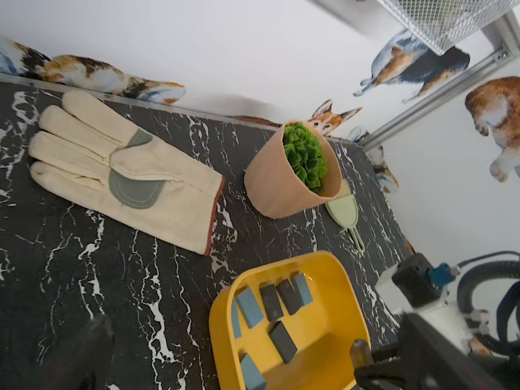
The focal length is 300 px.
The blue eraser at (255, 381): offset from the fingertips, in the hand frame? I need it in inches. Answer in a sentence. Using the gripper's own axes, the move from the fingertips to the blue eraser at (255, 381) is 0.2 in to the left, 11.9 in down and 5.9 in forward.
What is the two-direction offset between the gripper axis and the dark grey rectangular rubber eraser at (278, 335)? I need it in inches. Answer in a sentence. Pointing the fingers straight at the dark grey rectangular rubber eraser at (278, 335) calls for a shift of 1.1 in to the right and 11.8 in down.
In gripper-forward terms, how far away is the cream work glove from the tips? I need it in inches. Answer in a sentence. Only counting the approach direction, the cream work glove is forward of the fingertip plane by 10.7 in.
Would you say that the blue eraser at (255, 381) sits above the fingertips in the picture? No.
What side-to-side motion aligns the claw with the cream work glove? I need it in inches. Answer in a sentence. The arm's lateral step to align the jaws with the cream work glove is 7.4 in to the left.
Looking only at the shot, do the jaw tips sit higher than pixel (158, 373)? Yes.
